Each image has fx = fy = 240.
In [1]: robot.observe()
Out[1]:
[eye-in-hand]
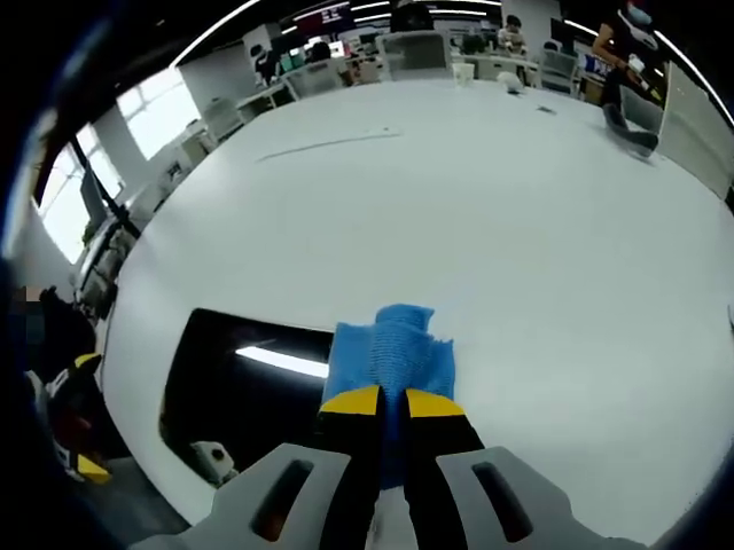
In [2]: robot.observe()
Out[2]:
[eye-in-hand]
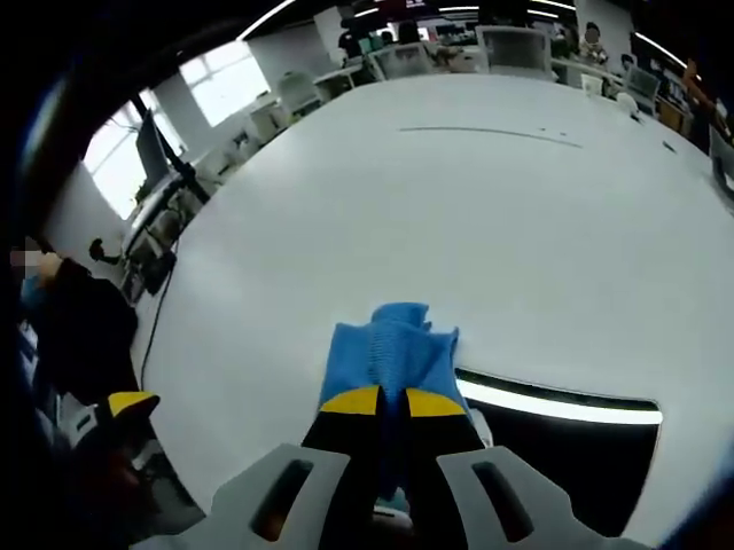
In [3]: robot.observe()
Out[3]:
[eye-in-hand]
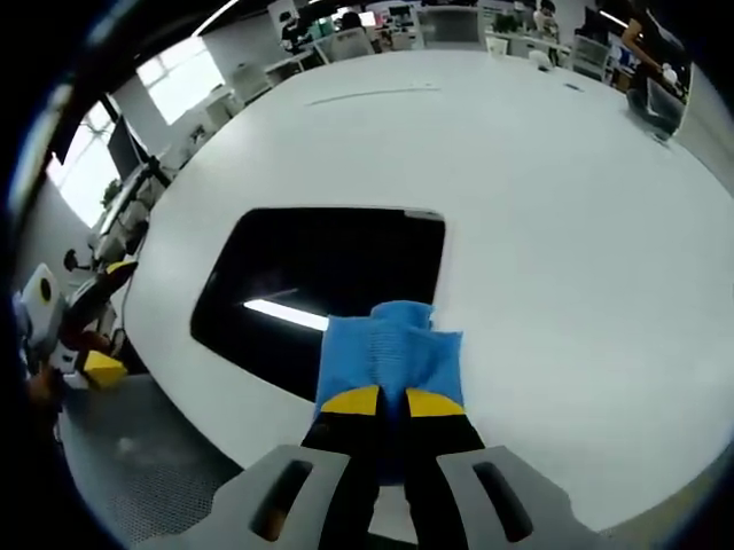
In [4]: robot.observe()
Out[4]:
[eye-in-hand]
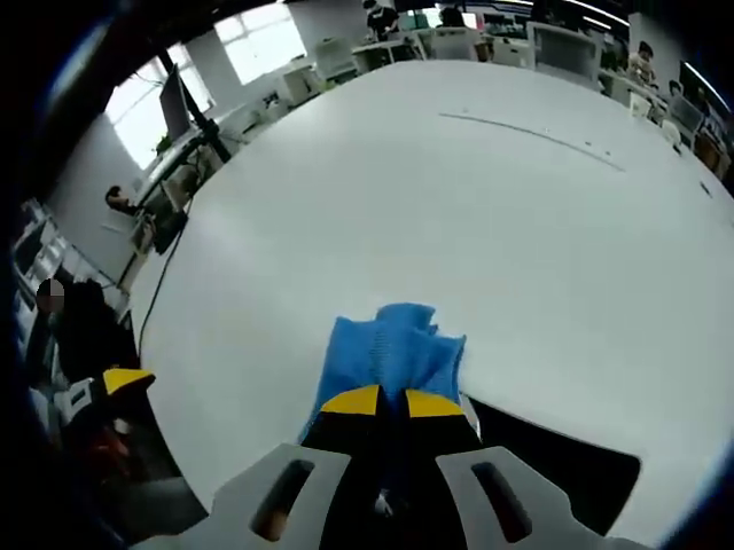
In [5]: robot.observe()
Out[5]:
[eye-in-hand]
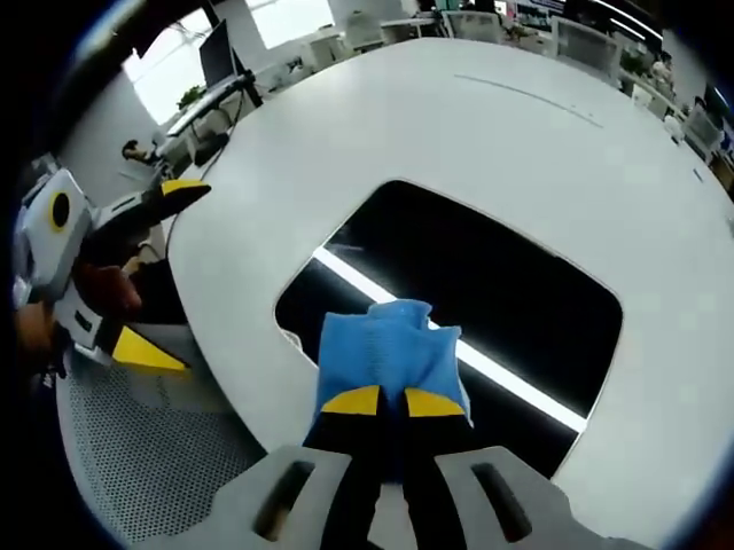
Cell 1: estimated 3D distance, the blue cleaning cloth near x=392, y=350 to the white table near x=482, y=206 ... 17.8 cm
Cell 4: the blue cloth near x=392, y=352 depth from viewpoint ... 11.2 cm
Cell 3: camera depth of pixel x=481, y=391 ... 12.5 cm
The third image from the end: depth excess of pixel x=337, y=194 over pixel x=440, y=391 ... 12.2 cm
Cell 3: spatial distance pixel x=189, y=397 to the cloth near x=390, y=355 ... 21.0 cm
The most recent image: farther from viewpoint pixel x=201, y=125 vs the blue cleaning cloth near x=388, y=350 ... pixel x=201, y=125
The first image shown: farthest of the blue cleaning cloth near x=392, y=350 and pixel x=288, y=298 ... pixel x=288, y=298
